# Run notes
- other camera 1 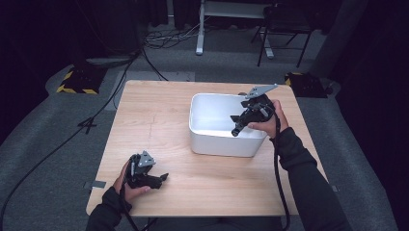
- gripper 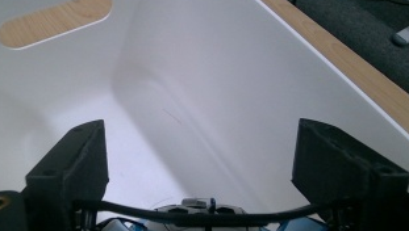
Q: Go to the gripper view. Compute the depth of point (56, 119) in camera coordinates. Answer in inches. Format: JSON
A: {"result_in": 10.0}
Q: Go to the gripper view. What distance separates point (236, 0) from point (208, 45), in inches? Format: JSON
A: {"result_in": 1.8}
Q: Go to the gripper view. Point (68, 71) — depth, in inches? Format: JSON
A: {"result_in": 9.0}
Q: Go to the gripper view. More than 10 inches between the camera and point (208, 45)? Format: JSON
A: {"result": false}
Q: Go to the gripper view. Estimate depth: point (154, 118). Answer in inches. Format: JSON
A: {"result_in": 10.8}
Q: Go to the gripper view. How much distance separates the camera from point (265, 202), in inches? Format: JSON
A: {"result_in": 9.8}
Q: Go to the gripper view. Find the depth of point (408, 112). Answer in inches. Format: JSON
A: {"result_in": 13.3}
